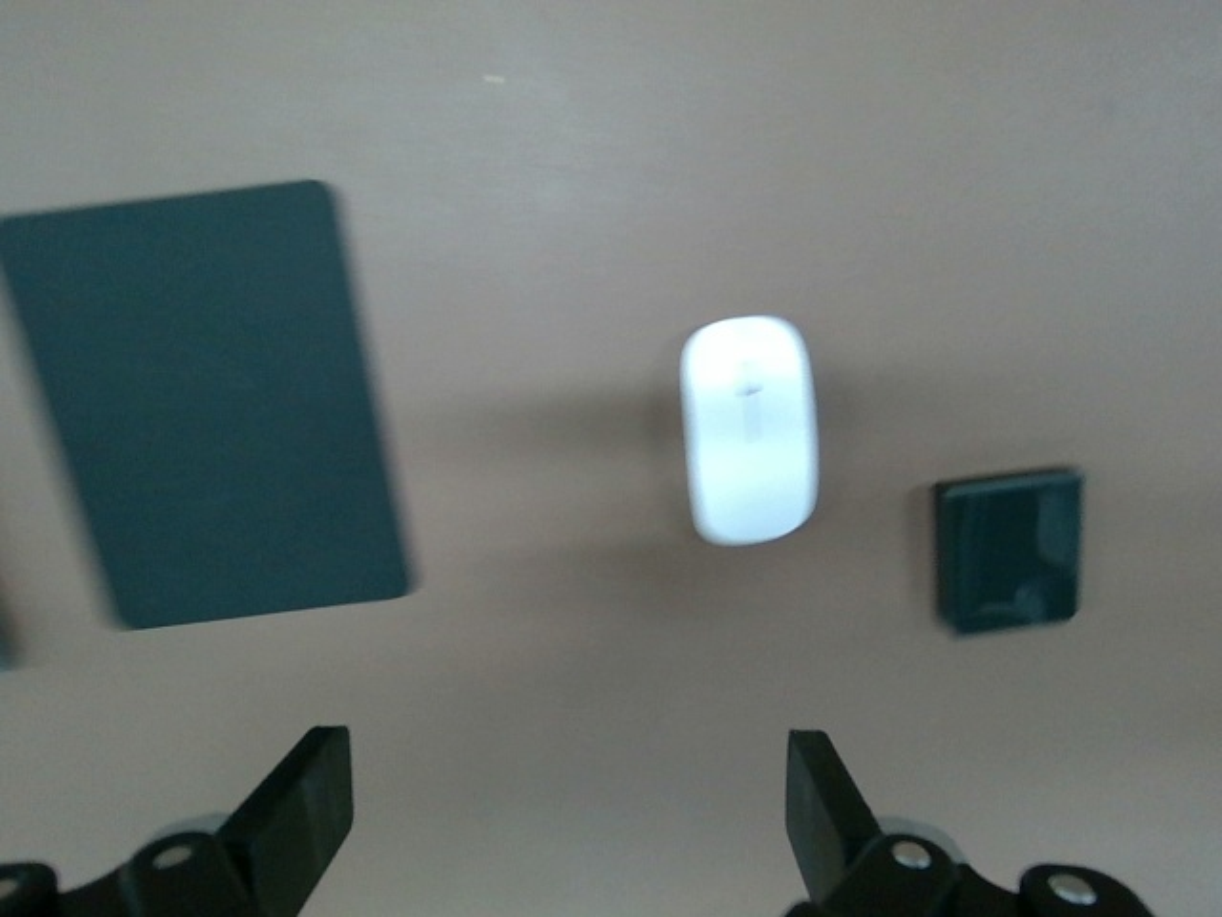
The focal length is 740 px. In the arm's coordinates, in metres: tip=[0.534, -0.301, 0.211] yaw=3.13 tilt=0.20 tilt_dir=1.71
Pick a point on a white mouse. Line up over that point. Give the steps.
White mouse: pixel (745, 371)
Where the gripper would land: (582, 465)
Gap right in the picture ~ 0.078 m
Gap up in the picture ~ 0.049 m
Picture right, in the arm's axes = (cos(yaw), sin(yaw)) = (cos(3.13), sin(3.13)) = (-1.000, 0.012)
Picture up, in the arm's axes = (-sin(yaw), cos(yaw)) = (-0.012, -1.000)
Move = gap right * picture right + gap up * picture up = 0.078 * (-1.000, 0.012) + 0.049 * (-0.012, -1.000) = (-0.079, -0.048) m
Goal = tip + move = (0.534, -0.301) + (-0.079, -0.048) = (0.455, -0.349) m
Distance to move = sqrt((-0.079)**2 + (-0.048)**2) = 0.092 m
Lined up to begin with (within 0.02 m)? 0.092 >= 0.02, so no
